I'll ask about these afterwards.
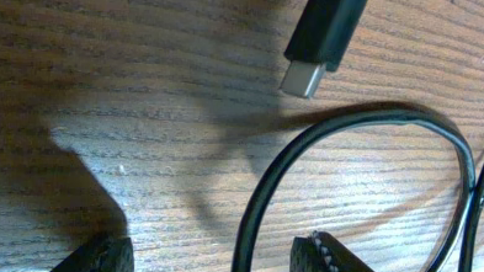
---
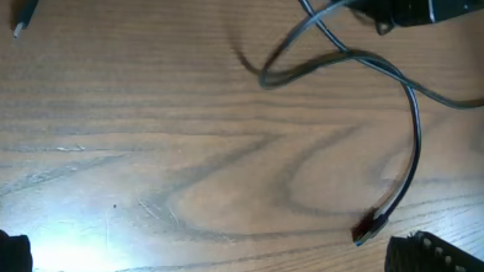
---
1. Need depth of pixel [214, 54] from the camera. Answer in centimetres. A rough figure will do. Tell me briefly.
27 centimetres or so.
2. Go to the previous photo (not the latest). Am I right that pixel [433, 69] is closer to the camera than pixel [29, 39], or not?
No
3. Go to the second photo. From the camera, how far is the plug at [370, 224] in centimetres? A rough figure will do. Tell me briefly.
Looks like 36 centimetres.
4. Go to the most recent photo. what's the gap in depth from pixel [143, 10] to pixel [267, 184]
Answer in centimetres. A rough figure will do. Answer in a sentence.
Pixel [267, 184] sits 6 centimetres further back.
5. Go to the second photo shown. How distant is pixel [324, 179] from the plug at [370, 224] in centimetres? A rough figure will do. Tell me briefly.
Best guess: 7 centimetres.
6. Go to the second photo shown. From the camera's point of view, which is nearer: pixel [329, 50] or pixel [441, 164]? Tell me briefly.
Pixel [329, 50].
